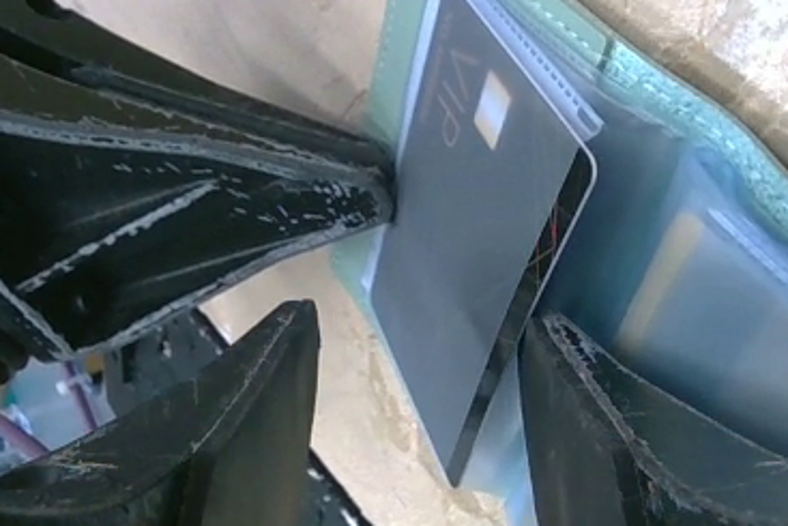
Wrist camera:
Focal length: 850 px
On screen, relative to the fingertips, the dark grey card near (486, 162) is higher.
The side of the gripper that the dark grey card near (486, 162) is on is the right.
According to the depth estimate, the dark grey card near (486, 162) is 14.8 centimeters from the camera.
